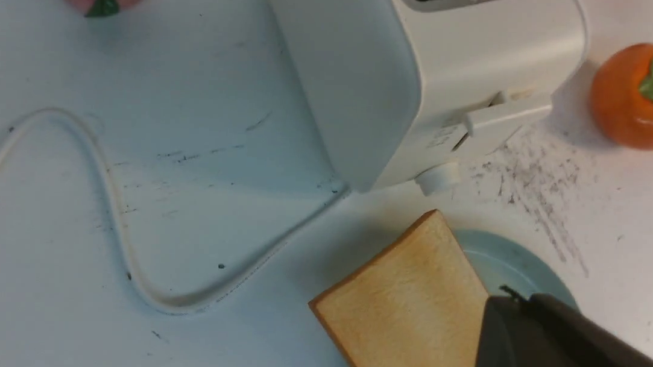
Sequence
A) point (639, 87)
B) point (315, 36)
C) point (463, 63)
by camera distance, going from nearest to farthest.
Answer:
point (463, 63) < point (315, 36) < point (639, 87)

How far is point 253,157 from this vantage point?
0.416 meters

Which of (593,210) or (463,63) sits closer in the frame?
(463,63)

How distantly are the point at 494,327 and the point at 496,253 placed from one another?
320mm

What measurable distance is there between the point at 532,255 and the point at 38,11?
414mm

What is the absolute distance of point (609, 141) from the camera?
506 millimetres

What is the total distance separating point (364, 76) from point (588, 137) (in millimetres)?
293

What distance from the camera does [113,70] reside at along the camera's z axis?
41.0 centimetres

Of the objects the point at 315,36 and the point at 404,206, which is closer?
the point at 315,36

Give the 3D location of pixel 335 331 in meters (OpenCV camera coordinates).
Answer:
(0.006, 0.091, 0.332)

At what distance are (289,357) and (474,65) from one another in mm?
228

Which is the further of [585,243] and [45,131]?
[585,243]

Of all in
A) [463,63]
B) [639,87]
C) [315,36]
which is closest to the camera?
[463,63]

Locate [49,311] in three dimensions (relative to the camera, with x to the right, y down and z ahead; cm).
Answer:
(-18.0, 8.4, 34.8)

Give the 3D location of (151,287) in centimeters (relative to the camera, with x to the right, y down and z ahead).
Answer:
(-11.9, 7.1, 36.6)

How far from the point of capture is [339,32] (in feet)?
1.046

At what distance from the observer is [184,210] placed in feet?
1.281

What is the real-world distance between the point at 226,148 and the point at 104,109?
0.093 m

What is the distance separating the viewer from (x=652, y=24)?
1.785ft

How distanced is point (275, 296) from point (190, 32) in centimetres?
22.0

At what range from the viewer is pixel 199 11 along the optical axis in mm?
443

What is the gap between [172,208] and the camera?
38.9 cm

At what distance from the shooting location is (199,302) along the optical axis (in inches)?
14.52
